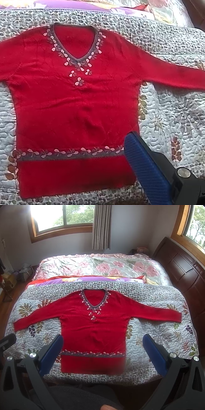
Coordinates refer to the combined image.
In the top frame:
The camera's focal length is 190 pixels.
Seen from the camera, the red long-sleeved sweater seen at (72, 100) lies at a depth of 23.5 inches.
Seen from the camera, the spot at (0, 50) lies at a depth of 22.1 inches.
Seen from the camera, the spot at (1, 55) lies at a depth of 22.0 inches.
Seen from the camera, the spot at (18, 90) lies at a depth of 21.5 inches.
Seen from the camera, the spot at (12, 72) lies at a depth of 21.9 inches.
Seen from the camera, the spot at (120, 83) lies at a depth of 26.9 inches.
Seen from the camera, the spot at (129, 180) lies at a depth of 23.8 inches.
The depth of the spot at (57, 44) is 25.1 inches.
